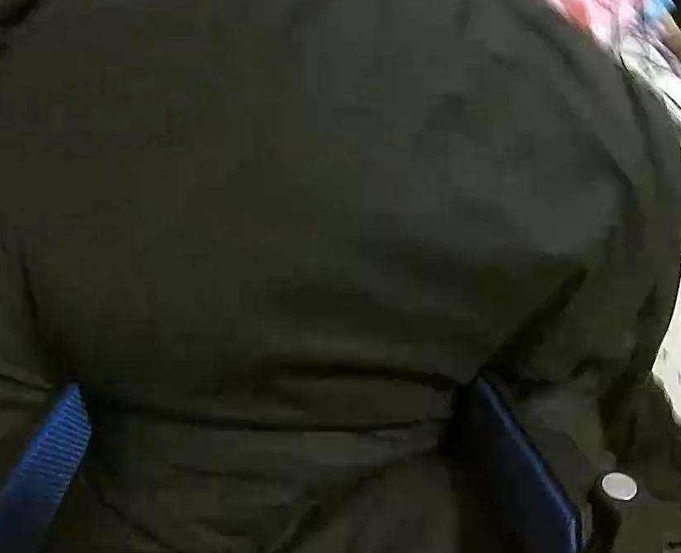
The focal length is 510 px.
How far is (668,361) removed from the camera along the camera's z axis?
361mm

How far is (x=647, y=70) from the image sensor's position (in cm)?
77.6

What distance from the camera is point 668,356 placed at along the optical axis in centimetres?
36.5

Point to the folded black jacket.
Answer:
(262,191)

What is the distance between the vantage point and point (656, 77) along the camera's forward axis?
76.9cm
